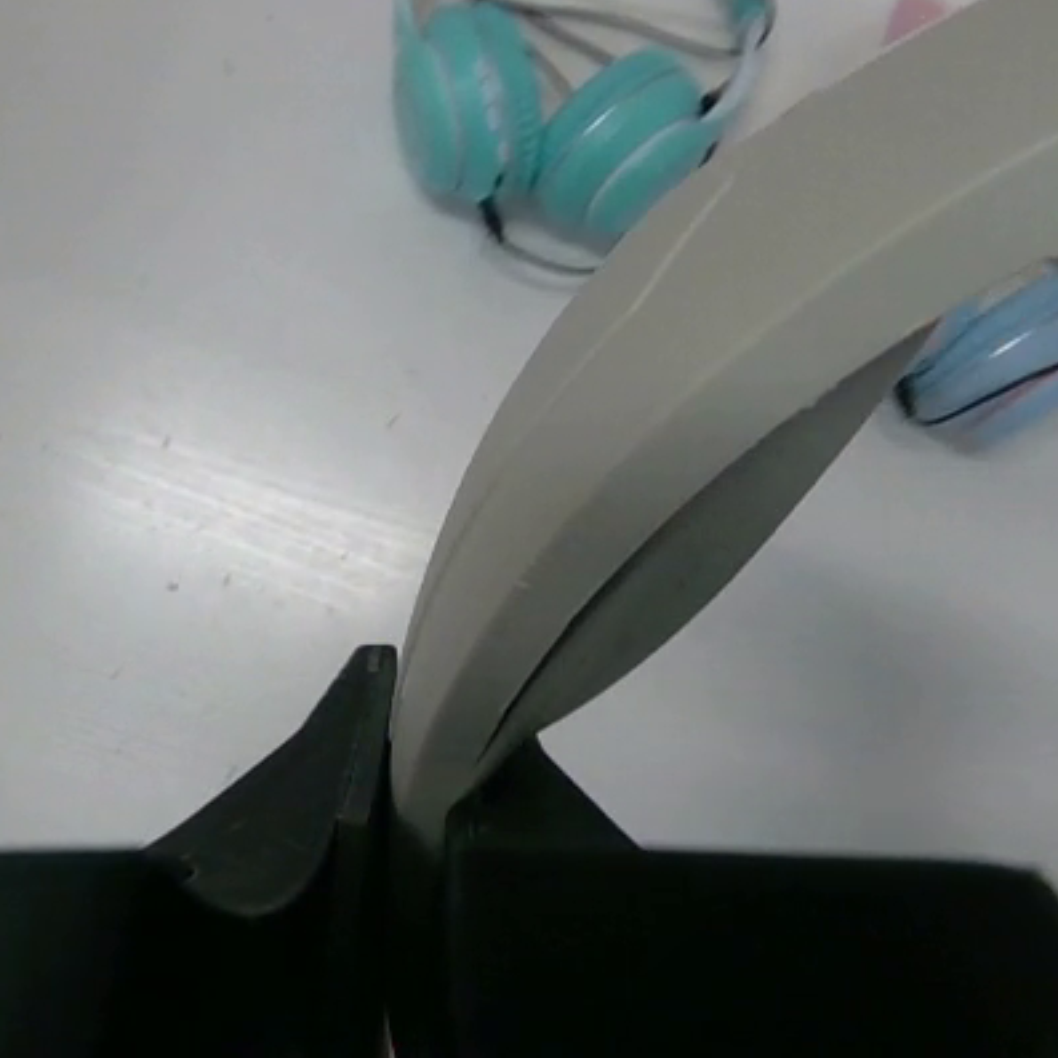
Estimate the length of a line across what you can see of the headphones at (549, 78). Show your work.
True span ≈ 17.3 cm
Edges: (395, 78), (755, 78)
Apparent span = 755 - 395 = 360 px
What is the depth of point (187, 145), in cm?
51.5
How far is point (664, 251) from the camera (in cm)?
8.8
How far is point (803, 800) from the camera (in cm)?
51.7
